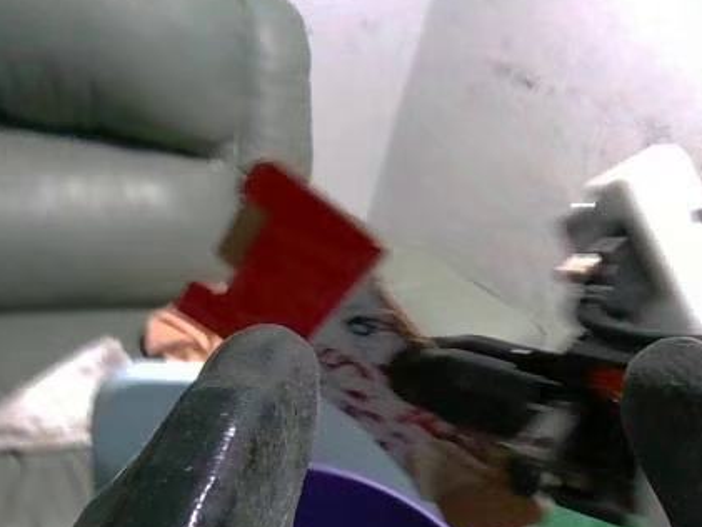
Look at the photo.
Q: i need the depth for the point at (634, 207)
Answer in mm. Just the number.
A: 173
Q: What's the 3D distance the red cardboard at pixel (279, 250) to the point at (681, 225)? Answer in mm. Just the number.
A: 157
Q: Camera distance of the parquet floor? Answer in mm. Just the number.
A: no parquet floor in this image
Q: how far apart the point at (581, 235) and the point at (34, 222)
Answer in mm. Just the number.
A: 914
